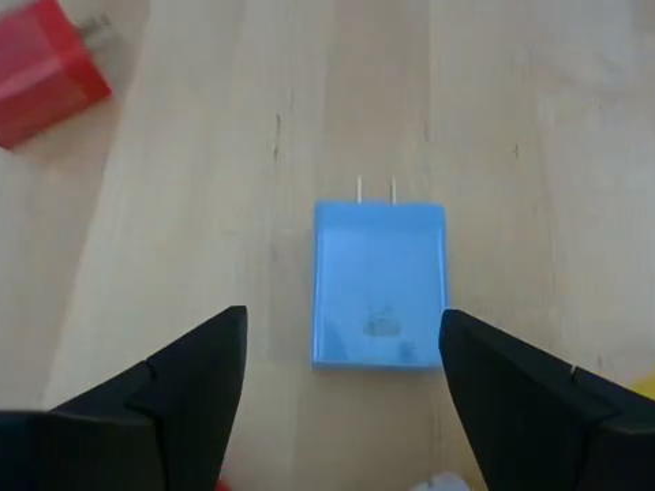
- Estimate the distance between the camera and the blue plug block at (380, 285). [inches] Just the number.
= 5.8
- Is it the surface at (60, 302) or the surface at (318, 87) that's closer to the camera?
= surface at (60, 302)
- Which lies at a shorter distance from the camera: the surface at (89, 186) or the surface at (124, 33)?
= surface at (89, 186)
- Can you estimate how far the surface at (27, 172) is from the surface at (199, 448) (inches)? Just the number.
= 6.9
- The surface at (318, 87) to the blue plug block at (380, 285), how far (inches)? Just the number.
= 4.2
- For this image, determine the depth of the surface at (199, 448). [inches] Just the number.
= 2.9
